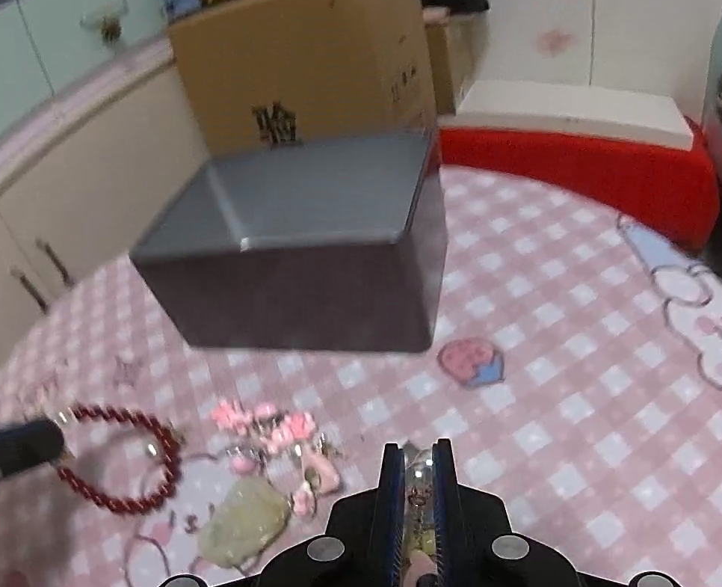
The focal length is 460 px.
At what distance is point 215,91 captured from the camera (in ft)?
2.936

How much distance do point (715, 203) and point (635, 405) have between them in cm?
119.7

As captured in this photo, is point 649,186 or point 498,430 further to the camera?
point 649,186

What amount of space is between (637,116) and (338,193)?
119.2 cm

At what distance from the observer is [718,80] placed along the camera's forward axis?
96.0 centimetres

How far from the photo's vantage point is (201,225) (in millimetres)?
217

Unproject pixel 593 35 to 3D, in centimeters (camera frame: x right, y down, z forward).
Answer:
(66.2, -80.9, 111.5)

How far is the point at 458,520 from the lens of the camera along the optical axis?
0.081m

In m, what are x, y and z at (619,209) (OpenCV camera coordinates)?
(0.697, -0.249, 1.113)

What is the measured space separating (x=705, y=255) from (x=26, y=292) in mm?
1700

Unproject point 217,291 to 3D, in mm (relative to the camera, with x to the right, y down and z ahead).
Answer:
(-68, -2, 214)

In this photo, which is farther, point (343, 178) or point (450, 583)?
point (343, 178)

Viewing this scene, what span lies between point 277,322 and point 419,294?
71 mm

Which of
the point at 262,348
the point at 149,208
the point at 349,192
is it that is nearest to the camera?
the point at 349,192

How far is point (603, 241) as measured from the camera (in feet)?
0.797

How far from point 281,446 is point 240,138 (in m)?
0.911

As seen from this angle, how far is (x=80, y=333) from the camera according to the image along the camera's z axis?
0.302 metres

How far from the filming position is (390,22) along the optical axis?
2.582 ft

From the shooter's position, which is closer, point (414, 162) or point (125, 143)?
point (414, 162)

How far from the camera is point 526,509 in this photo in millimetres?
150

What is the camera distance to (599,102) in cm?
111.6

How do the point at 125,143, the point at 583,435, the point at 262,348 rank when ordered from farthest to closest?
the point at 125,143 > the point at 262,348 > the point at 583,435

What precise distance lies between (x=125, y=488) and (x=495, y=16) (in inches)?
58.26
